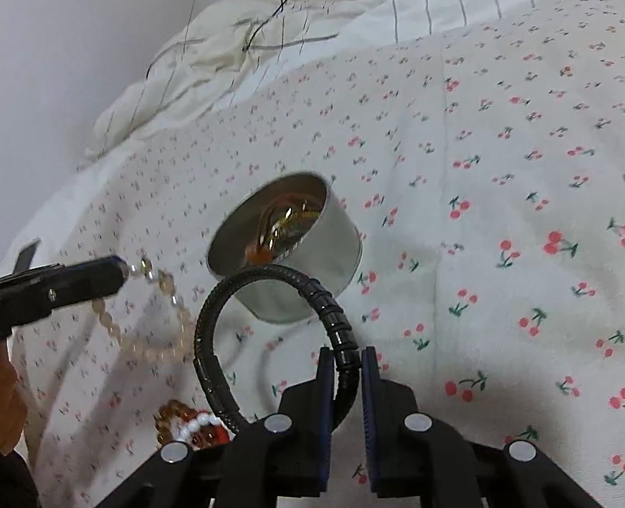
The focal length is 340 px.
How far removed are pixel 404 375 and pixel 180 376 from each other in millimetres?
182

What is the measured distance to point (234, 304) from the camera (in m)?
0.253

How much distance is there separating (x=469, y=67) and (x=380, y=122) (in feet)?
0.347

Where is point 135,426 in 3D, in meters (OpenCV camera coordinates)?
(-0.161, 0.147, 0.239)

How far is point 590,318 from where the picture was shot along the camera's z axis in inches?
4.12

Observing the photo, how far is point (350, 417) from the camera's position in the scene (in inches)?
5.93

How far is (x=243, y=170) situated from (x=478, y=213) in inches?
10.77

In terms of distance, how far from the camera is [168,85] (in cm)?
67.4

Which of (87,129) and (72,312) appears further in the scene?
(87,129)

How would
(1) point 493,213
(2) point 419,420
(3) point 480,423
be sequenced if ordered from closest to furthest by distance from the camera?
(2) point 419,420 → (3) point 480,423 → (1) point 493,213

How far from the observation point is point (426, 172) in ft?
0.708

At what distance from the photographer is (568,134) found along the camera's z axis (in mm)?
163

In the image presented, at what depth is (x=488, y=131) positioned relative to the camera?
8.21 inches

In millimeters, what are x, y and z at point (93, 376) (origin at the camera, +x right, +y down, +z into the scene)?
(-270, 140, 325)

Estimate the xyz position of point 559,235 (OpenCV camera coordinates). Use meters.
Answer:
(0.122, -0.011, 0.134)

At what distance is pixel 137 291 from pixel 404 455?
0.386 meters

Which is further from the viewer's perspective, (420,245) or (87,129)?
(87,129)

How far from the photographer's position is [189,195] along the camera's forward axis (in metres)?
0.411

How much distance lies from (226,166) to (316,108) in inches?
5.25

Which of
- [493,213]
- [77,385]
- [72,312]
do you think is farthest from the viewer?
[72,312]

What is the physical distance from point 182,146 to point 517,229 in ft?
1.981

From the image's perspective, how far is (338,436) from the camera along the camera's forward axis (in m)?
0.148
